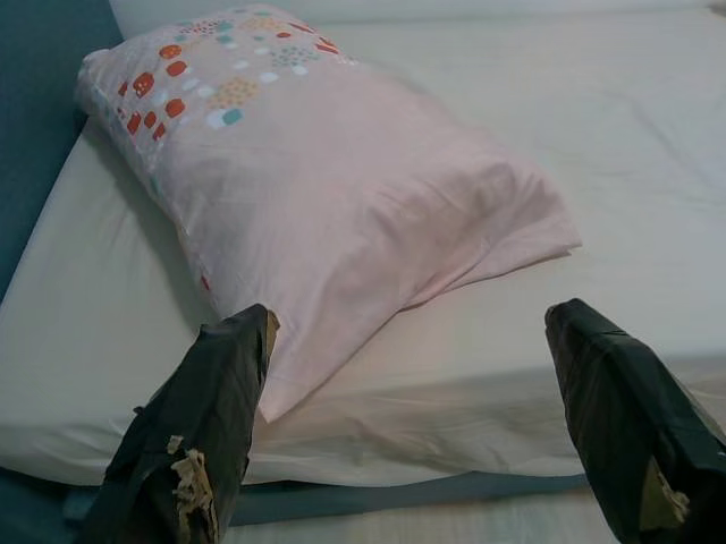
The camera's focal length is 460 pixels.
### Is the camera closer to the spot at column 514, row 517 than to the spot at column 66, row 359?
nope

### Is the spot at column 347, row 286 in excess of 90 centimetres from the lens?
nope

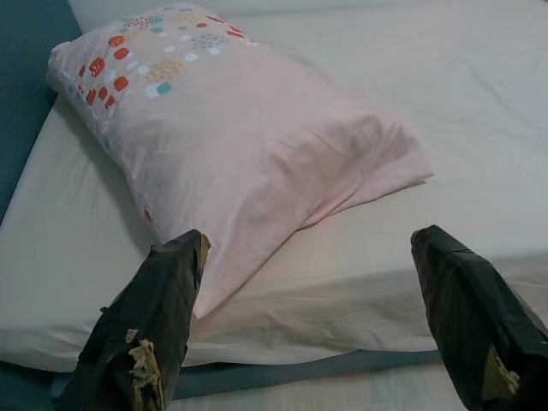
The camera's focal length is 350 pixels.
### Is the camera closer to the spot at column 261, row 153 than to the spot at column 542, row 244?
yep

### Is the spot at column 243, row 211 in excess of 30 centimetres from the lens?
yep

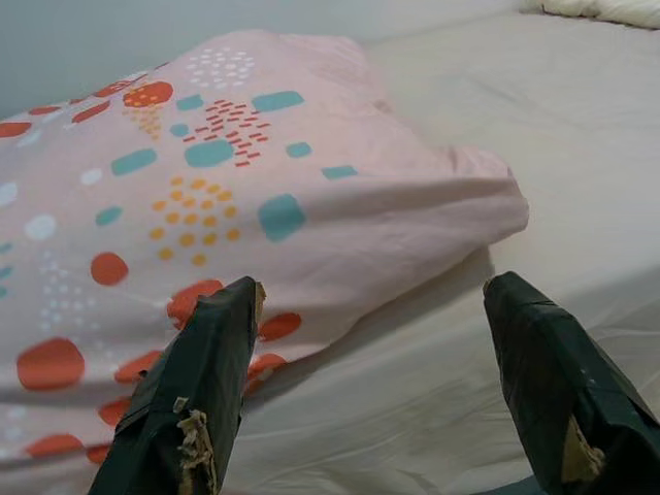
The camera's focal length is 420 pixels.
### Is the camera closer to the spot at column 527, row 132 than to the spot at column 334, row 123?
nope

### Is the spot at column 648, row 367 in excess of 26 centimetres from the lens?
yep

